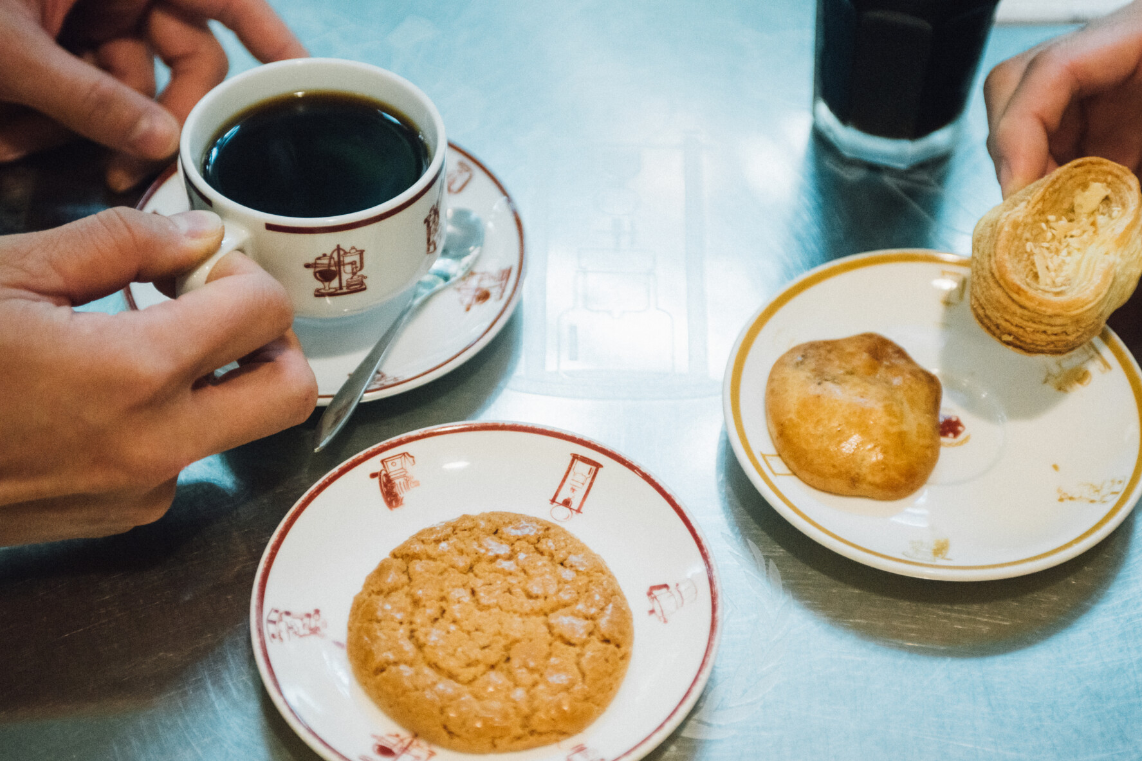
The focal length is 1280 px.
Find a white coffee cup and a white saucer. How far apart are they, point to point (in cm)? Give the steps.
White coffee cup: at (324, 243), depth ≈ 40.4 cm
White saucer: at (446, 493), depth ≈ 42.2 cm
Difference in the image plane ≈ 8.7 cm
Depth difference = 42.2 − 40.4 = 1.8 cm
Distance = √(difference in the image plane² + depth difference²) = √(8.7² + 1.8²) = 8.9 cm
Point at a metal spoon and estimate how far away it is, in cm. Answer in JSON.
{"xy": [423, 290], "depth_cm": 46.7}
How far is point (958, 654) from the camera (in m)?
0.421
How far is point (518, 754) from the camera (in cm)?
36.7
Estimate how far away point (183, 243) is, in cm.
38.4
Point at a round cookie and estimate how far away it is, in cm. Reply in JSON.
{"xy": [490, 634], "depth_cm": 38.5}
